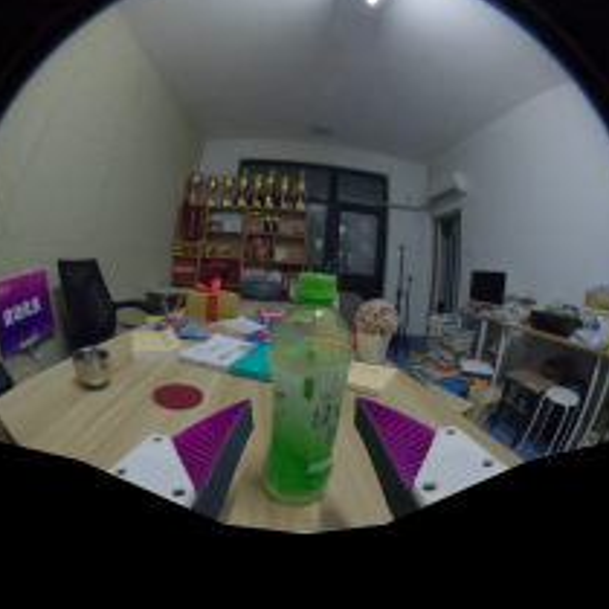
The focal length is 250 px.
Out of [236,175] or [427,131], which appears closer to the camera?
[427,131]

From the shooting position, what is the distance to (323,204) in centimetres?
343.3

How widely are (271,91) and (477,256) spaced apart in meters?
2.98

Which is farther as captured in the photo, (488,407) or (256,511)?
(488,407)

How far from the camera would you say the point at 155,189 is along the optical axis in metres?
2.21

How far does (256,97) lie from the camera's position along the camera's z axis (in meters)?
2.06

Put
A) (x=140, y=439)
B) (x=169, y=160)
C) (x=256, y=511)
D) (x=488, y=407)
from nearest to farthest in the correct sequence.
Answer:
(x=256, y=511), (x=140, y=439), (x=488, y=407), (x=169, y=160)

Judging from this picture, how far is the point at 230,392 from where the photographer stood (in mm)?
405

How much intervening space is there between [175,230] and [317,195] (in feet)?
6.72

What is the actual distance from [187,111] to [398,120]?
261.1cm

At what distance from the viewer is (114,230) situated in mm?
1685

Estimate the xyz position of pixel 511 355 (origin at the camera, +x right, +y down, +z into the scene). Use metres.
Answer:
(2.013, 0.498, 1.786)

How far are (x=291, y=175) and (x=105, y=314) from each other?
302.7 centimetres

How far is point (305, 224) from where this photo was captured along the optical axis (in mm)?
3190

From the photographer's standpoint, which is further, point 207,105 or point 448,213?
point 448,213

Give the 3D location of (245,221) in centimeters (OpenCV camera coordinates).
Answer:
(-76.4, -106.0, 307.6)

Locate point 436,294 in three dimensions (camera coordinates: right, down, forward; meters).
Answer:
(2.079, -0.158, 3.618)

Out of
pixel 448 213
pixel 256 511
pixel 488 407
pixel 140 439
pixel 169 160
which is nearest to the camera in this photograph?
pixel 256 511

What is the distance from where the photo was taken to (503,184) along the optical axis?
5.706 ft

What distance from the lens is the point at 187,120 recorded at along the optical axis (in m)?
2.34

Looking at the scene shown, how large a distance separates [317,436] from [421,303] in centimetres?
403.3

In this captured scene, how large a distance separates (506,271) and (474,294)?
0.56 meters

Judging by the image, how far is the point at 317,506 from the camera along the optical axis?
184 millimetres
